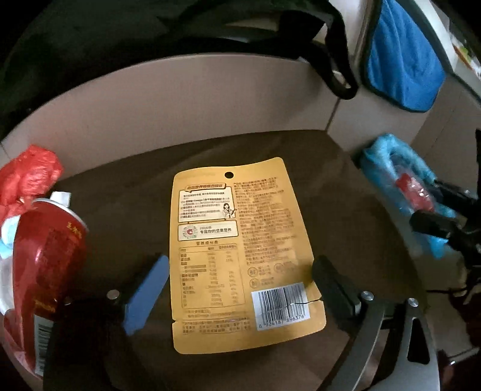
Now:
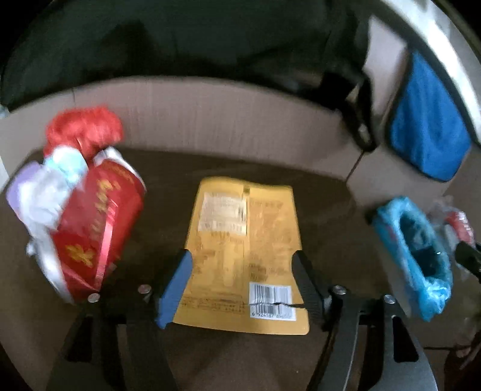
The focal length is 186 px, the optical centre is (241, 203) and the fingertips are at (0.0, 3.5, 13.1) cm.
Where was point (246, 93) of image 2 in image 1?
[190, 64]
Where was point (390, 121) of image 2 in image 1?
[365, 60]
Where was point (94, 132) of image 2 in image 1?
[31, 183]
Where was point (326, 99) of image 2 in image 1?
[288, 46]
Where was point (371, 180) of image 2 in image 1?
[352, 124]
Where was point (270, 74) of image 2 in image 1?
[211, 31]
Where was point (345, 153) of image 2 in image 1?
[320, 102]
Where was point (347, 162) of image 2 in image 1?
[324, 110]
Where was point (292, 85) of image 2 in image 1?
[243, 38]
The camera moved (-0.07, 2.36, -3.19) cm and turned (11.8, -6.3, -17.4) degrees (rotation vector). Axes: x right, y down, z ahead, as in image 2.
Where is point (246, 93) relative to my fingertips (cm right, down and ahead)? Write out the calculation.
In image 1: (190, 64)
Lens distortion: too large to triangulate
Depth by eye: about 18.1 cm
Right of the camera: about 0.5 cm
Down from the camera: about -12.3 cm
From the fingertips = (right, down, depth) - fingertips = (0.5, -12.3, 18.1) - (0.0, 3.5, 13.1) = (0.5, -15.8, 5.0) cm
Between the fingers? no
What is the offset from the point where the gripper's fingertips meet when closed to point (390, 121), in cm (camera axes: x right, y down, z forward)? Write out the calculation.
In image 1: (365, 60)
Lens distortion: too large to triangulate
Depth by eye: about 17.4 cm
Right of the camera: about 20.7 cm
Down from the camera: about -11.4 cm
From the fingertips = (right, down, depth) - fingertips = (20.7, -11.4, 17.4) - (0.0, 3.5, 13.1) = (20.7, -14.9, 4.3) cm
Between the fingers? no
